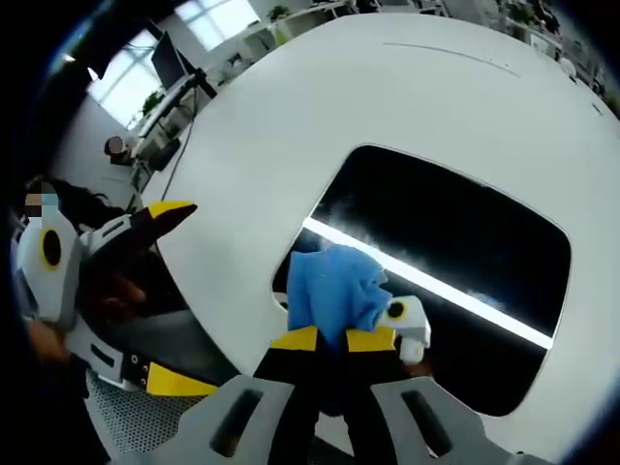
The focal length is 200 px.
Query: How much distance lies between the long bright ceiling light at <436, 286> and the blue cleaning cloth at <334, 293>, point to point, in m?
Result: They're about 0.070 metres apart.
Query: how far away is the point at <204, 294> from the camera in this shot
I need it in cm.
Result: Roughly 19.1 centimetres from the viewpoint.
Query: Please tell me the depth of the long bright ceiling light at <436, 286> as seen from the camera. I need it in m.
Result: It's 0.118 metres away.
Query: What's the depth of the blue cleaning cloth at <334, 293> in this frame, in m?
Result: About 0.109 metres.
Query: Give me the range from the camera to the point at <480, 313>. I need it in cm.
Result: Its depth is about 9.8 centimetres.
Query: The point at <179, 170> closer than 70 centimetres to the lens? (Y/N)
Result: Y
